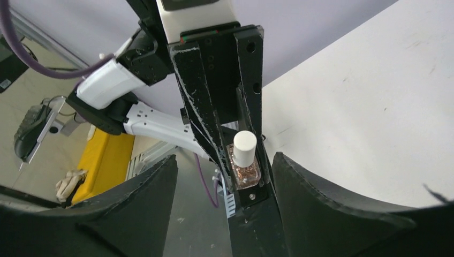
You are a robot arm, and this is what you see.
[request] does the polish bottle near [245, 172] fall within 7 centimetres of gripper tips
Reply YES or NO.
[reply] YES
